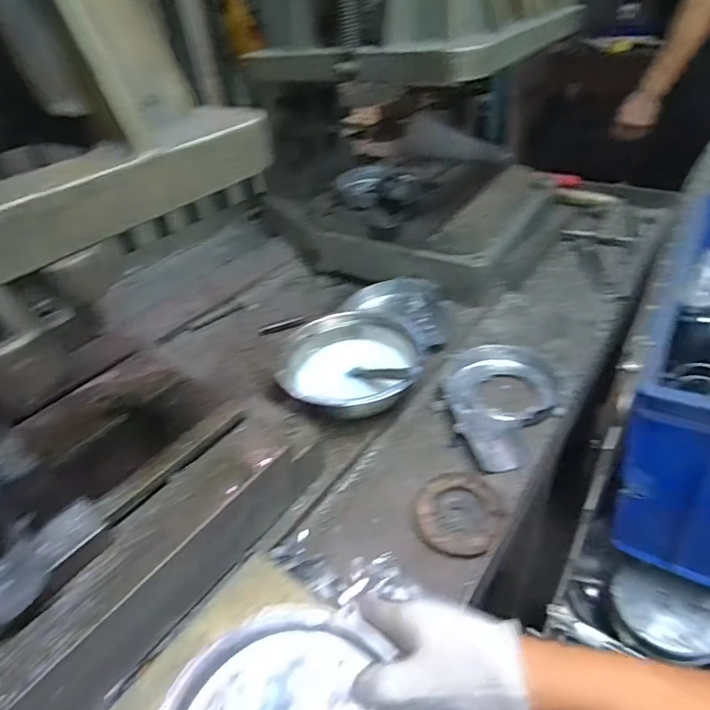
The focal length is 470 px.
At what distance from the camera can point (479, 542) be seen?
467mm

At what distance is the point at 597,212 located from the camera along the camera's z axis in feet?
3.431

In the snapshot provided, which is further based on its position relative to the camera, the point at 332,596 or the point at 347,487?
the point at 347,487

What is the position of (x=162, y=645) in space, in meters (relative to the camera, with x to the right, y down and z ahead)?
(-0.167, 0.252, 0.407)

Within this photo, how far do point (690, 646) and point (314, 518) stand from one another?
50.3 centimetres

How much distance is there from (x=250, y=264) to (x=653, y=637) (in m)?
0.916

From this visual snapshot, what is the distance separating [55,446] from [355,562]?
12.64 inches

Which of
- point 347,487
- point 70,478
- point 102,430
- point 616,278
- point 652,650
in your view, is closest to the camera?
point 70,478

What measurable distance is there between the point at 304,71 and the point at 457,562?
669mm

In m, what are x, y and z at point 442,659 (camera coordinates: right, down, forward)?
(0.048, 0.166, 0.256)

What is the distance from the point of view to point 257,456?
0.476m

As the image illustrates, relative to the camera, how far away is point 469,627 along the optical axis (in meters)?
0.268

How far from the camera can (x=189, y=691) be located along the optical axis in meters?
0.281

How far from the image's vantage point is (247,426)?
51.3 cm

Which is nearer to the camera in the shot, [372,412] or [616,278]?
[372,412]

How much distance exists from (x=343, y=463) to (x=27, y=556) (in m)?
0.307

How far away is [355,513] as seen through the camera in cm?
51.6

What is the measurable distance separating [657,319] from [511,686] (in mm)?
659

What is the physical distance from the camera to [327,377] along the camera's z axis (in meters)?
0.650

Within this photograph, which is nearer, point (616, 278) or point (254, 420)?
point (254, 420)

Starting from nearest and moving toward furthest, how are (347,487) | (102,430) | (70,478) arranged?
1. (70,478)
2. (102,430)
3. (347,487)

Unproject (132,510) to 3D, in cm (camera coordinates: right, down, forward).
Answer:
(-20.2, 14.1, 42.5)

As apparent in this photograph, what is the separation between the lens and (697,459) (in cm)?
50.1
